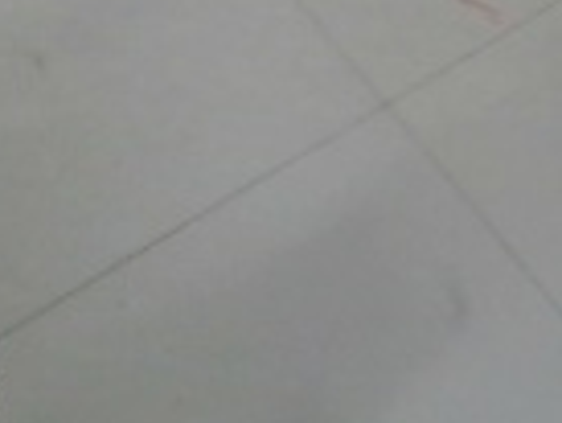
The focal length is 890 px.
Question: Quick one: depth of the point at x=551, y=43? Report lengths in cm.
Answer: 22.8 centimeters

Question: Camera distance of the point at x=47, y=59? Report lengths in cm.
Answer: 20.4 centimeters

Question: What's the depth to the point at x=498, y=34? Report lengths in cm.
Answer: 22.6 centimeters

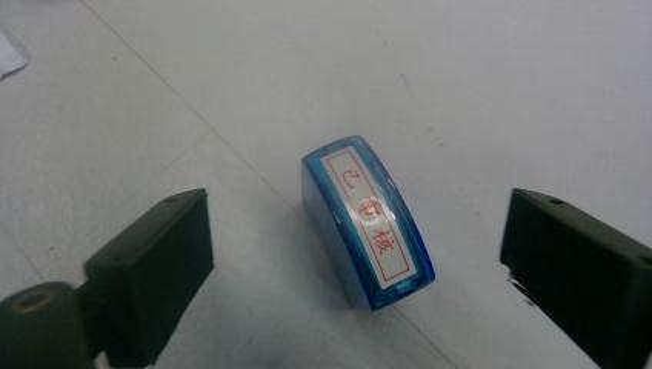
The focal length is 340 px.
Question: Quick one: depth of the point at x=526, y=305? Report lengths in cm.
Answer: 13.6 centimeters

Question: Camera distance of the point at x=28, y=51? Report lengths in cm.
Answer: 16.9 centimeters

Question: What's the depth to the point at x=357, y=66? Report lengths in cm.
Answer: 17.0 centimeters

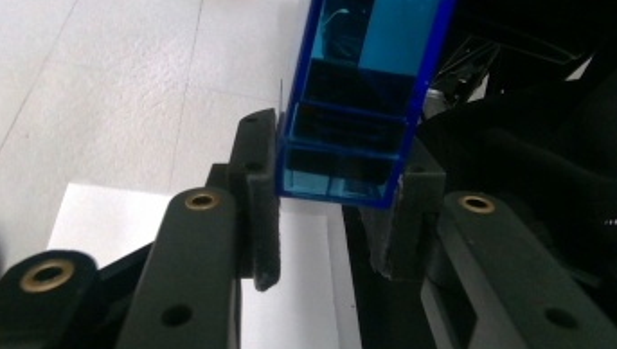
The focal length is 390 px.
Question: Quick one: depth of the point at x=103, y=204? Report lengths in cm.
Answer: 20.5 centimeters

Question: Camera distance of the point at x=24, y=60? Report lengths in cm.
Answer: 24.6 centimeters

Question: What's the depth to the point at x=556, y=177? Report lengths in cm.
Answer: 27.3 centimeters

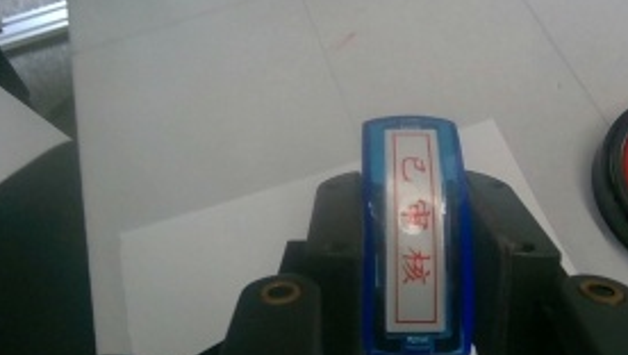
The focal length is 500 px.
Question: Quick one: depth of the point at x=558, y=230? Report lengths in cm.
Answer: 16.4 centimeters

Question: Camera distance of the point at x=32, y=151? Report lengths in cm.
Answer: 25.2 centimeters

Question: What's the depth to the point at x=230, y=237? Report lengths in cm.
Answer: 18.2 centimeters

